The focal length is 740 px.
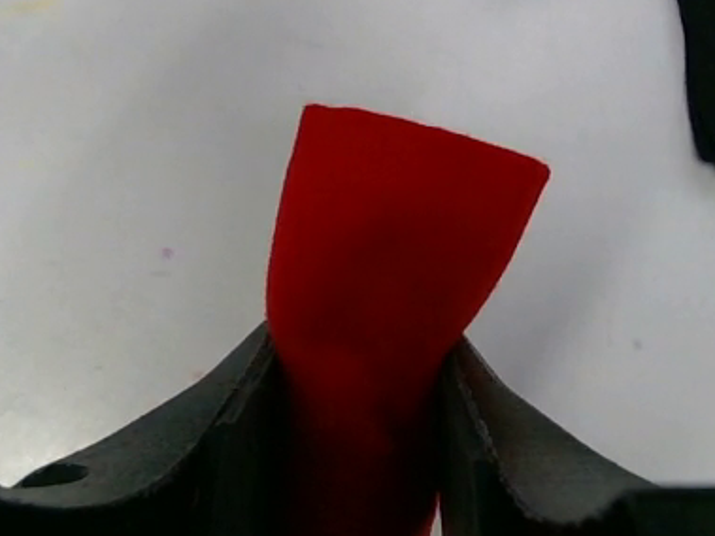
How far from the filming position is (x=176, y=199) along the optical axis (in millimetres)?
243

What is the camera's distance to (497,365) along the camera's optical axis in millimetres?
249

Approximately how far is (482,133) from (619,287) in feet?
0.245

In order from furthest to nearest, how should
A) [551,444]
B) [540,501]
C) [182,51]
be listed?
1. [182,51]
2. [551,444]
3. [540,501]

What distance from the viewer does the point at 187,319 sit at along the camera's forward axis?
9.29 inches

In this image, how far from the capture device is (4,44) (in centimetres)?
24.3

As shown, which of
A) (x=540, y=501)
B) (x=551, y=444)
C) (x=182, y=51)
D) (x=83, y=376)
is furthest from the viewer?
(x=182, y=51)

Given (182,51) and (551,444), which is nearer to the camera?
(551,444)

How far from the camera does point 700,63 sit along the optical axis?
28.2cm

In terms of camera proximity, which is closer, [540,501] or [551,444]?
[540,501]

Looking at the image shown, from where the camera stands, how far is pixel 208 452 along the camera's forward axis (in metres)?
0.087

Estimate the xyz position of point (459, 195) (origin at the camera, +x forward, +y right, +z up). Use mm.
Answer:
(119, 17, 12)

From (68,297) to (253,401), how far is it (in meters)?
0.144

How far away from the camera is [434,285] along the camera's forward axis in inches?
4.73

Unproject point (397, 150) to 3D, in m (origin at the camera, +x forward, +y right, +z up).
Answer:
(0.118, 0.006, 0.019)

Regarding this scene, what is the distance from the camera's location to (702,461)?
0.254m

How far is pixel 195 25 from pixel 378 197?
0.166 meters

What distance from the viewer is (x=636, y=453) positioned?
251 millimetres

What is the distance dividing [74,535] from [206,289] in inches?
7.49

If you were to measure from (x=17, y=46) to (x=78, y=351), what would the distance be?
10.3cm

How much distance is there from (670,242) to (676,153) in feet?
0.118

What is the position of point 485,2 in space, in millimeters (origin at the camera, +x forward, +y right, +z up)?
(276, 49, 101)

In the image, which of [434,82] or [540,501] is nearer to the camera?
[540,501]
